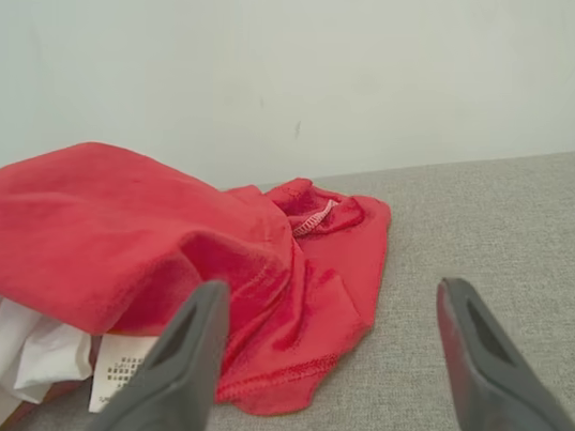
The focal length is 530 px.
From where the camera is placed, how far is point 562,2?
1.620ft

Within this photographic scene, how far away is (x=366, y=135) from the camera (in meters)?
0.588

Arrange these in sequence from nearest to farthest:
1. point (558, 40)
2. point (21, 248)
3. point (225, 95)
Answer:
point (21, 248) < point (558, 40) < point (225, 95)

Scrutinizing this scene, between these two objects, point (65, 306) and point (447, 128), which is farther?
point (447, 128)

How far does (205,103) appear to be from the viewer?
2.011ft

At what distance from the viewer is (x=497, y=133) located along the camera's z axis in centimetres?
55.5

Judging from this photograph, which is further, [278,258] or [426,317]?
[278,258]

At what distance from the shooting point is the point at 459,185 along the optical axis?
37.3 cm

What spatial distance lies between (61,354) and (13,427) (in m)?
0.056

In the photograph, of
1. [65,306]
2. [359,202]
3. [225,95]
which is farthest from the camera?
[225,95]

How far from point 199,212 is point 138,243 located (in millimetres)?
60

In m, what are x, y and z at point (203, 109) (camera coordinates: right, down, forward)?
(-0.090, -0.116, 0.617)

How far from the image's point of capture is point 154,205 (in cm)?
27.2

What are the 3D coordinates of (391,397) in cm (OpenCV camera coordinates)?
(4.3, 7.4, 20.3)

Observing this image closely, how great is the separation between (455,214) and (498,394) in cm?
26.7

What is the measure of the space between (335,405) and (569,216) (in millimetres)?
193

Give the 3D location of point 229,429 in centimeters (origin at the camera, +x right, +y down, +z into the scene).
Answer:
(-2.3, 8.7, 20.7)

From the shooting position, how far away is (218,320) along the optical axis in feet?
0.340

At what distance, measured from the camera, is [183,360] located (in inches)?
3.46

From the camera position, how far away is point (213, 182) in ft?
2.130

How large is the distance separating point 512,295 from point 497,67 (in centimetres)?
36.1

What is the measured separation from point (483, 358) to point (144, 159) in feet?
0.838

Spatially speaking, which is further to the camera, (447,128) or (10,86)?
(10,86)
